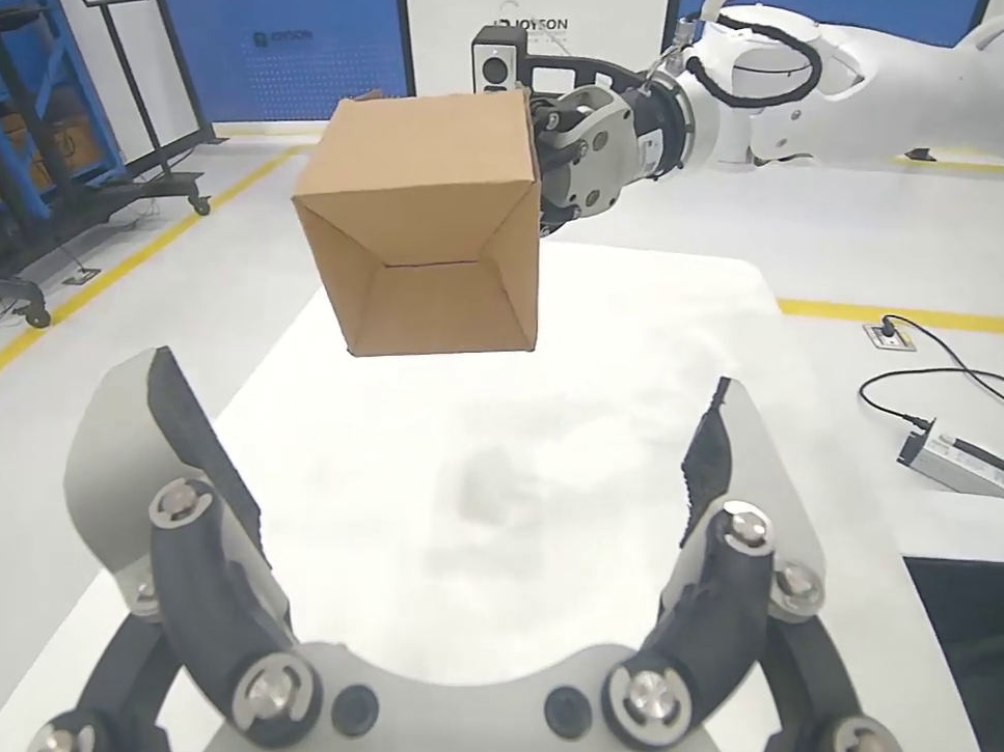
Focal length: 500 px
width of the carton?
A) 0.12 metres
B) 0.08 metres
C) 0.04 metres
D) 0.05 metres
B) 0.08 metres
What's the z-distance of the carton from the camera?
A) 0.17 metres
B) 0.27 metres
A) 0.17 metres
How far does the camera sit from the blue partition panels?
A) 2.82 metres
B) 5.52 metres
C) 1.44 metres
A) 2.82 metres
